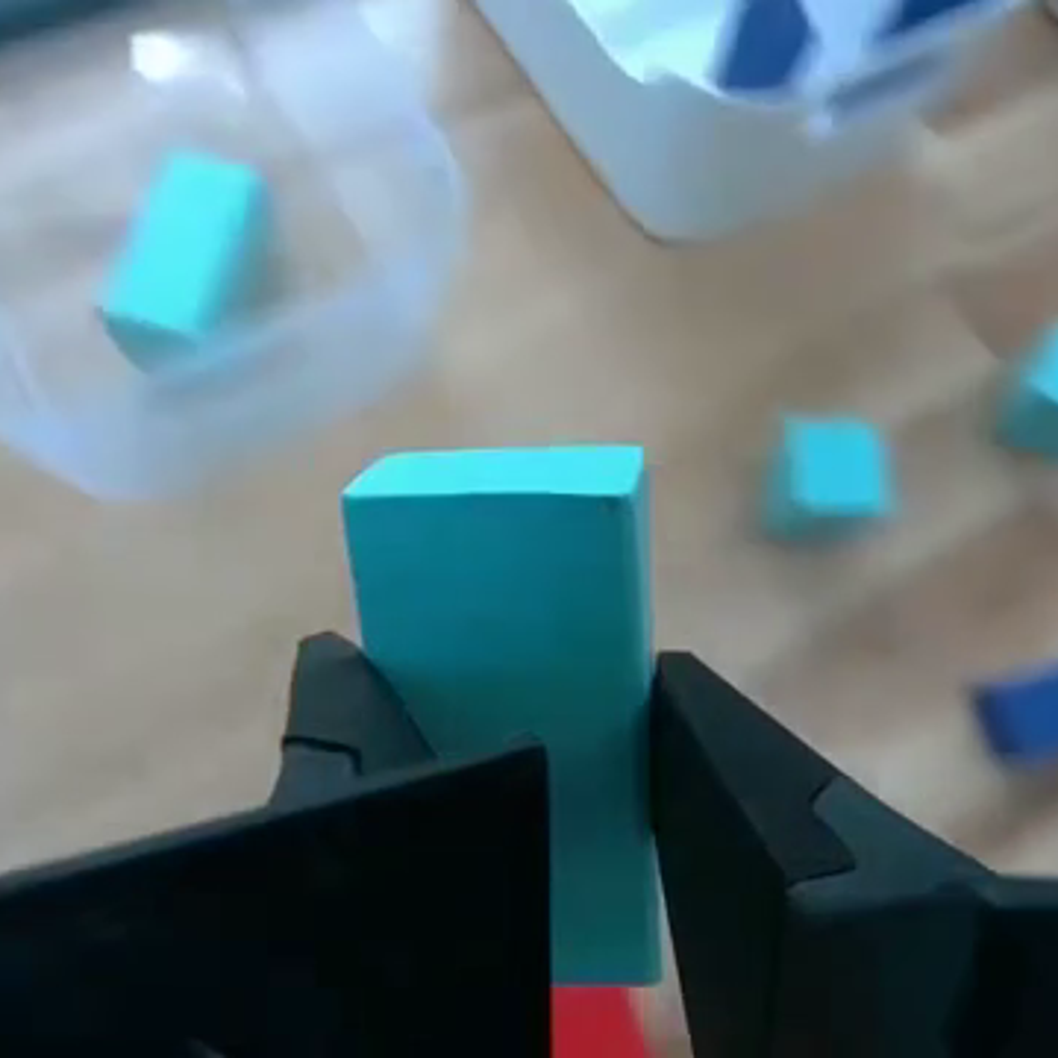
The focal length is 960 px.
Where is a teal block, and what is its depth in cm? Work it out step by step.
Position in the image: (186, 268)
Endpoints: (141, 367), (238, 165)
Apparent size = sqrt((238 - 141)**2 + (367 - 165)**2) = 224 px
True size ~ 6.9 cm
Depth = focal length * true size / apparent size = 960 * 6.9 / 224 = 29.6 cm
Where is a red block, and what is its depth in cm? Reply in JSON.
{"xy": [592, 1012], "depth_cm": 23.9}
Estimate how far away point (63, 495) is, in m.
0.290
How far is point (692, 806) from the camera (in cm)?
8.5
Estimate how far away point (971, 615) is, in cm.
31.4
